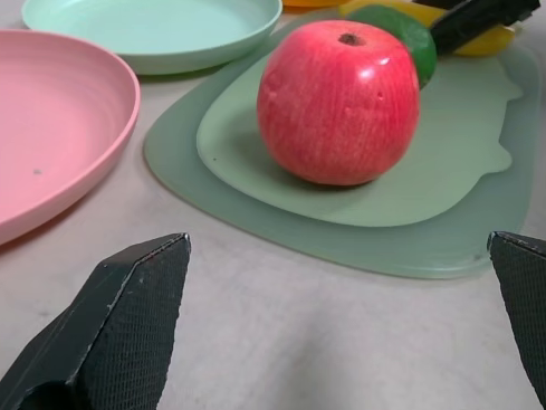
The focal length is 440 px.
the spot at (249, 311) observed depth	16.6 centimetres
the spot at (12, 179) observed depth	21.8 centimetres
the spot at (5, 244) observed depth	18.8 centimetres
the spot at (417, 408) observed depth	13.9 centimetres
